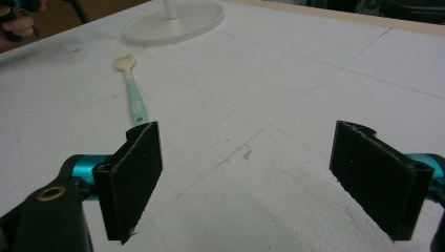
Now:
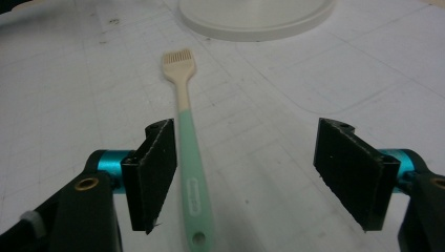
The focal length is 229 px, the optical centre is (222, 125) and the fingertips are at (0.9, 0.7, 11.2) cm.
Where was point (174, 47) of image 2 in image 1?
[121, 55]
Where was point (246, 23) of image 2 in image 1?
[167, 34]
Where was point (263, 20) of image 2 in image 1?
[179, 30]
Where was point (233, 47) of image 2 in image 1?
[160, 49]
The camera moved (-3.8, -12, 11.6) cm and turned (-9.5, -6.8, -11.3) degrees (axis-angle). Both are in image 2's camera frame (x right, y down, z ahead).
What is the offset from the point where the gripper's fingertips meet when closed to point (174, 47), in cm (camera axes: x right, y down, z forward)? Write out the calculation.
Same point in image 1: (121, 55)
Lens distortion: small
With the camera's turn undone = (121, 55) rotated by (9.5, 6.8, 11.3) degrees = (165, -2)
Disparity in y = -2 - 47 = -49 px
Pixels from centre = -2 - 125 = -127 px
Depth = (focal length * move down - pixels from centre * move ahead) / disparity = (229 * (-12) - (-127) * 11.6) / (-49) = (-2748 - (-1473.2)) / (-49) = -1274.8 / (-49) = 26.0 cm
Right of the camera = (x - centre x) * depth / focal length = (174 - 222) * 26.0 / 229 = -5.4 cm
Down from the camera = (y - centre y) * depth / focal length = (47 - 125) * 26.0 / 229 = -8.9 cm
Offset = (right, down, depth) - fingertips = (-5.4, -8.9, 26.0) - (0.9, 0.7, 11.2) = (-6.3, -9.6, 14.8) cm
Is that point where the fingertips would close? no
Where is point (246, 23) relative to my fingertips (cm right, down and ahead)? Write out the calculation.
Same point in image 1: (167, 34)
Lens distortion: small
With the camera's turn undone = (167, 34) rotated by (9.5, 6.8, 11.3) degrees = (215, -19)
Disparity in y = -19 - 23 = -42 px
Pixels from centre = -19 - 125 = -144 px
Depth = (focal length * move down - pixels from centre * move ahead) / disparity = (229 * (-12) - (-144) * 11.6) / (-42) = (-2748 - (-1670.4)) / (-42) = -1077.6 / (-42) = 25.7 cm
Right of the camera = (x - centre x) * depth / focal length = (246 - 222) * 25.7 / 229 = 2.7 cm
Down from the camera = (y - centre y) * depth / focal length = (23 - 125) * 25.7 / 229 = -11.4 cm
Offset = (right, down, depth) - fingertips = (2.7, -11.4, 25.7) - (0.9, 0.7, 11.2) = (1.8, -12.1, 14.5) cm
Is that point where the fingertips would close? no
